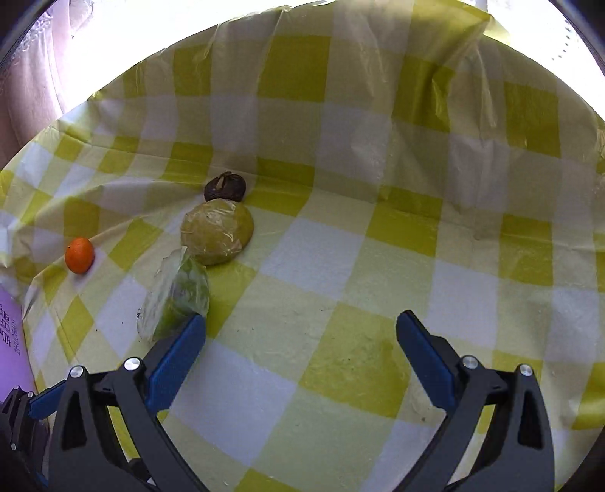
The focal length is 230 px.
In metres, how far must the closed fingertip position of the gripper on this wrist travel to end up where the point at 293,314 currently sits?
0.010

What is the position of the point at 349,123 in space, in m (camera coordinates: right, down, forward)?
(0.037, -0.097, 0.158)

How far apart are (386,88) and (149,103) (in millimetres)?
255

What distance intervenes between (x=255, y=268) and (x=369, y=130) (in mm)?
135

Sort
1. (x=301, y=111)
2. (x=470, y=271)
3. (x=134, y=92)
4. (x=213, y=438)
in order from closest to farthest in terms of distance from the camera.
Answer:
(x=213, y=438) < (x=470, y=271) < (x=301, y=111) < (x=134, y=92)

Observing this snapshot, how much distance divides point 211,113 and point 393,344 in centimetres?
24.1

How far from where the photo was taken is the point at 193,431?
0.299ft

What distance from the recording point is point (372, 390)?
10.3 centimetres

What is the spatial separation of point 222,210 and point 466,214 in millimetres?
194

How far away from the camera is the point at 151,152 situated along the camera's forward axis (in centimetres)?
22.1

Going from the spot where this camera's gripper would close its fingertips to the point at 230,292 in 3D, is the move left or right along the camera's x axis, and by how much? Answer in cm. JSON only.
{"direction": "left", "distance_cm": 4.9}

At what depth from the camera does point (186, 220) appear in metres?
0.164

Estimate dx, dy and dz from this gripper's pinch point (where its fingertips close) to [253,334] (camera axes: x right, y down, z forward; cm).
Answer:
(-3.0, 1.4, 0.1)

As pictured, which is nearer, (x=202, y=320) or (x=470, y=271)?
(x=202, y=320)

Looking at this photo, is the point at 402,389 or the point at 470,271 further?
the point at 470,271

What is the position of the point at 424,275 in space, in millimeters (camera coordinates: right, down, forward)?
(84, 18, 144)

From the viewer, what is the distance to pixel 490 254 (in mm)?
139

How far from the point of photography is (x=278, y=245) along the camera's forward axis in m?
0.173

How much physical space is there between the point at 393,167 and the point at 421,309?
112 mm

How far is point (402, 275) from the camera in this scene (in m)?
0.146

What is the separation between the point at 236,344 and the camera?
12.7cm

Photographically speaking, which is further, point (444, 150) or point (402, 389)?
point (444, 150)

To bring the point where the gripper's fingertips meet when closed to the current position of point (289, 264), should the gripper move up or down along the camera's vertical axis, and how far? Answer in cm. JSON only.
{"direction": "up", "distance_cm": 2.6}

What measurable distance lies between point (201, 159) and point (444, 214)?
0.243 meters

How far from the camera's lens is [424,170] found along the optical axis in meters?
0.161

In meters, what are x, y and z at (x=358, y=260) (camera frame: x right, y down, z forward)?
(0.039, 0.008, 0.158)

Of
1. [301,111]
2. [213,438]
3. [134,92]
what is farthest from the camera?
[134,92]
